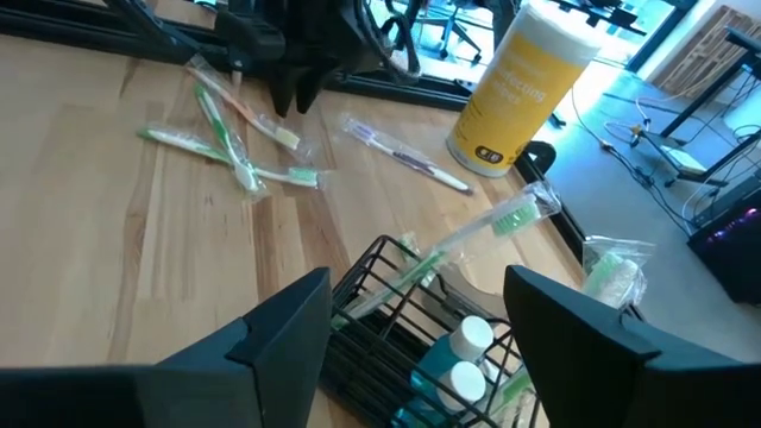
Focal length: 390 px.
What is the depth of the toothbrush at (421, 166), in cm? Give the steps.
True span ≈ 19.3 cm
Edges: (346, 123), (470, 194)
Apparent span = sqrt((470 - 346)^2 + (194 - 123)^2) = 143 px
Distance = focal length * true span / apparent span = 390 * 19.3 / 143 = 52.6 cm
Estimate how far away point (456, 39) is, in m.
3.021
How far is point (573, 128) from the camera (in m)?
3.066
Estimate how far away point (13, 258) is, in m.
0.270
